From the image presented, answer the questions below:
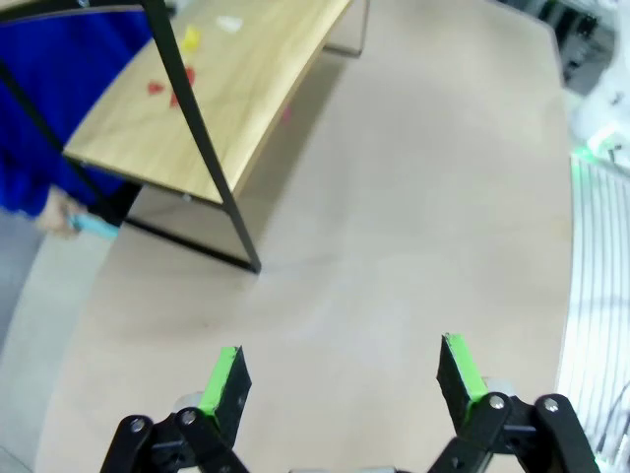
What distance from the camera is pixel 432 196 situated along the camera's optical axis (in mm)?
448

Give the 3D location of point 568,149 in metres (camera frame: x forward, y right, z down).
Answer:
(0.493, 0.425, -0.160)

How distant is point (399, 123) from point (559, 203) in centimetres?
27.2

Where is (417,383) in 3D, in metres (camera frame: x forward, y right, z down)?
(0.361, 0.108, 0.153)

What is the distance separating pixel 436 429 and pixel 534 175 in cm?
38.3

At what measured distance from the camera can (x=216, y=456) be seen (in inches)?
3.19

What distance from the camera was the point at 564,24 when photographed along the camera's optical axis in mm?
1602

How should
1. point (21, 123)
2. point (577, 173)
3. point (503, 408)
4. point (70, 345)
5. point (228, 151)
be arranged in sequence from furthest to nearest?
point (577, 173), point (21, 123), point (70, 345), point (228, 151), point (503, 408)

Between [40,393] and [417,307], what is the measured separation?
1.566 meters

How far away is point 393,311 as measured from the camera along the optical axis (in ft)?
1.285

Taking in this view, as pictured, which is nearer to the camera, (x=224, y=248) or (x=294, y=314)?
(x=294, y=314)

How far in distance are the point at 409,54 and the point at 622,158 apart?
23.48 inches

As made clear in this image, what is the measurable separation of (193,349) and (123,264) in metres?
0.147

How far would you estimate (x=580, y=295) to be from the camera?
545 millimetres

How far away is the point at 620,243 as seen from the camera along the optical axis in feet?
1.913

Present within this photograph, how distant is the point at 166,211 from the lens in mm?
439

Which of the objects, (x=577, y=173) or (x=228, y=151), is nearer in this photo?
(x=228, y=151)

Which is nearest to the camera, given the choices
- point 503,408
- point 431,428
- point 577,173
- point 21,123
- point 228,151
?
point 503,408

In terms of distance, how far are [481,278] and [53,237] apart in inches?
66.86

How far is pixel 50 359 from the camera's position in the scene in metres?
1.138

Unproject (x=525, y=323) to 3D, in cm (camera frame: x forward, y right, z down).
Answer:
(38.4, 25.4, 10.0)

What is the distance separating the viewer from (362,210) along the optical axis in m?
0.440

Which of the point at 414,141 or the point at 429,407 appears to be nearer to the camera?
the point at 429,407
